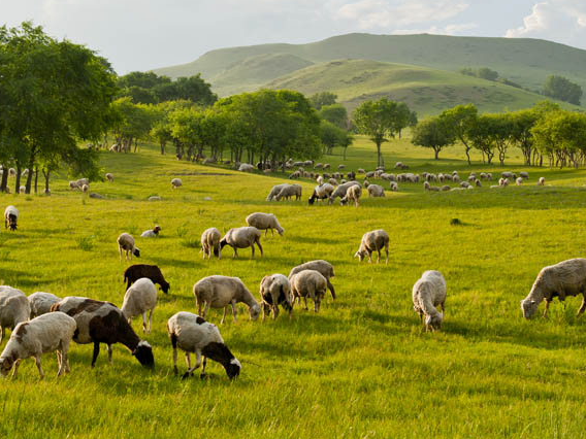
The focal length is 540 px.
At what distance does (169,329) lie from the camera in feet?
33.7

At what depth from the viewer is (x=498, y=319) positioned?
1422cm

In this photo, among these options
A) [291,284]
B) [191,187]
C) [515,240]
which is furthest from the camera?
[191,187]

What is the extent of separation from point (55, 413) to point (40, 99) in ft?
141

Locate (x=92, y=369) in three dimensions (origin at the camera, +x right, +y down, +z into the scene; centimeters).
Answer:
(-346, 259, 960)

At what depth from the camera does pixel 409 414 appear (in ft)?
25.7

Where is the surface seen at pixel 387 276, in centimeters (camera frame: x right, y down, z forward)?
(327, 196, 1849)

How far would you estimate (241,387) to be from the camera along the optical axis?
28.9 feet

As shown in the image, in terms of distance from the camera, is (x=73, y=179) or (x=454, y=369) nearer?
(x=454, y=369)

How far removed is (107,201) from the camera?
133 feet

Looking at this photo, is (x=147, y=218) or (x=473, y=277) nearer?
(x=473, y=277)

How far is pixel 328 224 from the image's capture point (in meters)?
30.1

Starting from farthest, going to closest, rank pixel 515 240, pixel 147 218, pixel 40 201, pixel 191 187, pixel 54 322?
pixel 191 187 > pixel 40 201 > pixel 147 218 > pixel 515 240 > pixel 54 322

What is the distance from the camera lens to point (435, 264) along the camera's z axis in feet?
67.6

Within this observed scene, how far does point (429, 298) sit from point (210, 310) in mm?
6072

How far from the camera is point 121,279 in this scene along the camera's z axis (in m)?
17.2

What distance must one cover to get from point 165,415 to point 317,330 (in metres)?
6.40

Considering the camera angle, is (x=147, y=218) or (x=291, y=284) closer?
(x=291, y=284)

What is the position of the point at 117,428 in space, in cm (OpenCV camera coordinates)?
(-190, 227, 605)

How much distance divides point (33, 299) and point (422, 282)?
9.37 m

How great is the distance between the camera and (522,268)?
19554mm

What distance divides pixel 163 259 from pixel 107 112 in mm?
34014

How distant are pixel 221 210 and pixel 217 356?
25032 mm
